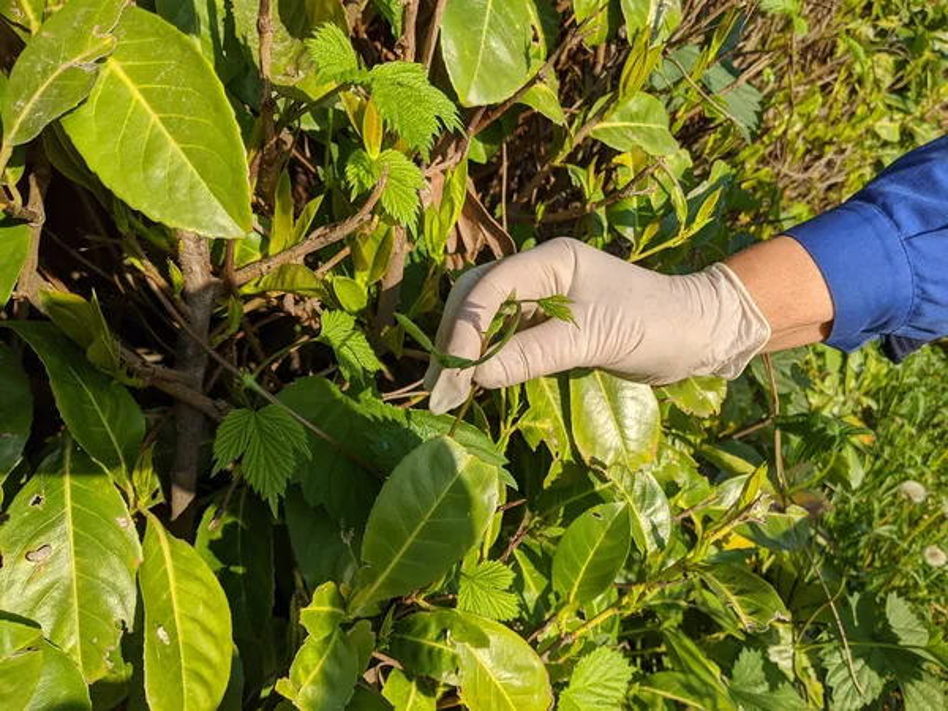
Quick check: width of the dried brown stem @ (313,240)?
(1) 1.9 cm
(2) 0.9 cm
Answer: (2)
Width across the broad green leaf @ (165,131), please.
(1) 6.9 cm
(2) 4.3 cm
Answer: (1)
